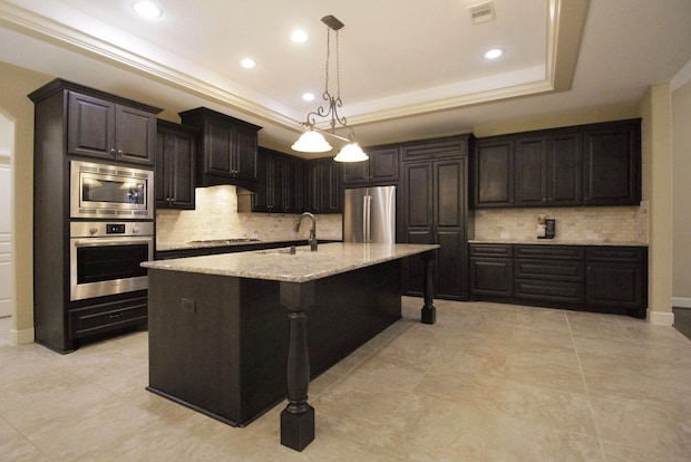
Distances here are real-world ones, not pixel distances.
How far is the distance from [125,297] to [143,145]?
5.02 feet

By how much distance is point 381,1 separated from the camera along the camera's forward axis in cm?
268

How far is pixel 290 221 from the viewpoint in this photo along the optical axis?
21.6 ft

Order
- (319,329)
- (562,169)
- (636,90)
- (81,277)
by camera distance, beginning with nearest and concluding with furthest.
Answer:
(319,329)
(81,277)
(636,90)
(562,169)

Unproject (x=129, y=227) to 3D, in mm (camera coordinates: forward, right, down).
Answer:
(3424, -2131, -39)

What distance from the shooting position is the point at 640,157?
4.20 m

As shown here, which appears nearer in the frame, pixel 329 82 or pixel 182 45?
pixel 182 45

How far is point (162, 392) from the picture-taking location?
2.24 m

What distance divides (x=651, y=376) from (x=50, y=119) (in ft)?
17.3

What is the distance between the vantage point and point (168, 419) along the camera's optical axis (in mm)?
1972

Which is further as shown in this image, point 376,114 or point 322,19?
point 376,114

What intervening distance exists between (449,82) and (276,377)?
381cm

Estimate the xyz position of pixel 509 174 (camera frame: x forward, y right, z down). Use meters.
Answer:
(4.92, 2.33, -0.80)

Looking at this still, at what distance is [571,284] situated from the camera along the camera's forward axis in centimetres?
437

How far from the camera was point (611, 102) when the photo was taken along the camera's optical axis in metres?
4.19

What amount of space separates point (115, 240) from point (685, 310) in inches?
267

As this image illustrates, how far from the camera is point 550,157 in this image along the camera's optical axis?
15.3ft

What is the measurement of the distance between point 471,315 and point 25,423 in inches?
159

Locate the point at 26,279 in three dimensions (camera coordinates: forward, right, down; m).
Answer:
(3.28, -3.01, 0.46)

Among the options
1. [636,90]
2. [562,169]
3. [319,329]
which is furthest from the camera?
[562,169]

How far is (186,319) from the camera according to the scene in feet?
6.94

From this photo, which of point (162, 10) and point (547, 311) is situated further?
point (547, 311)

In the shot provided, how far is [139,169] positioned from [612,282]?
5464 mm
